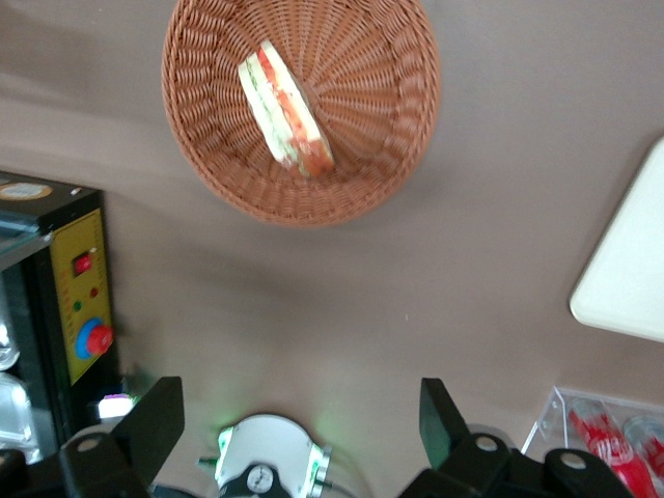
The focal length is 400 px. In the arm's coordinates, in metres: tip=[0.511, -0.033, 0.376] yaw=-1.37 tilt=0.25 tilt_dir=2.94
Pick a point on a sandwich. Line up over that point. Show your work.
Sandwich: at (285, 109)
Where the gripper would land: (351, 184)
Gap right in the picture ~ -0.060 m
Gap up in the picture ~ 0.090 m
Picture right, in the arm's axes = (cos(yaw), sin(yaw)) = (cos(-1.37), sin(-1.37)) = (0.199, -0.980)
Picture up, in the arm's axes = (-sin(yaw), cos(yaw)) = (0.980, 0.199)
Move = gap right * picture right + gap up * picture up = -0.060 * (0.199, -0.980) + 0.090 * (0.980, 0.199) = (0.076, 0.077) m
Target = tip + move = (0.511, -0.033) + (0.076, 0.077) = (0.587, 0.044) m
Distance to move = sqrt(0.076**2 + 0.077**2) = 0.108 m
Lined up before moving (within 0.02 m)? 0.108 >= 0.02, so no
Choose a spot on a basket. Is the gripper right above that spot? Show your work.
Basket: at (390, 135)
Where the gripper would land: (351, 184)
Gap right in the picture ~ 0.044 m
Gap up in the picture ~ 0.056 m
Picture right, in the arm's axes = (cos(yaw), sin(yaw)) = (cos(-1.37), sin(-1.37)) = (0.199, -0.980)
Picture up, in the arm's axes = (-sin(yaw), cos(yaw)) = (0.980, 0.199)
Move = gap right * picture right + gap up * picture up = 0.044 * (0.199, -0.980) + 0.056 * (0.980, 0.199) = (0.064, -0.032) m
Target = tip + move = (0.511, -0.033) + (0.064, -0.032) = (0.575, -0.065) m
Distance to move = sqrt(0.064**2 + (-0.032)**2) = 0.072 m
Lined up (within 0.02 m)? 0.072 >= 0.02, so no
